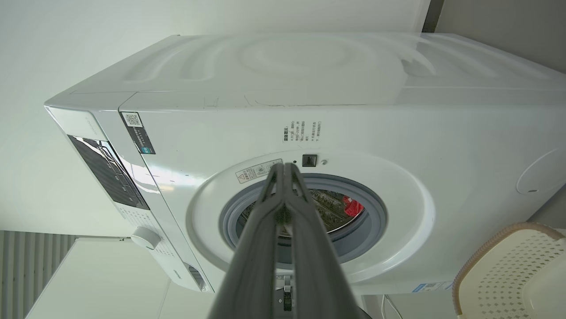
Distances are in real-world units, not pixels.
A straight line from the point at [398, 31] to the point at [209, 75] would be 72 centimeters long.
The depth of the point at [476, 56] is 45 centimeters.
Of the pair the point at [515, 136] and the point at [501, 219], the one farther out is the point at [501, 219].
The camera is separated from the point at [128, 180] by 35 centimeters.
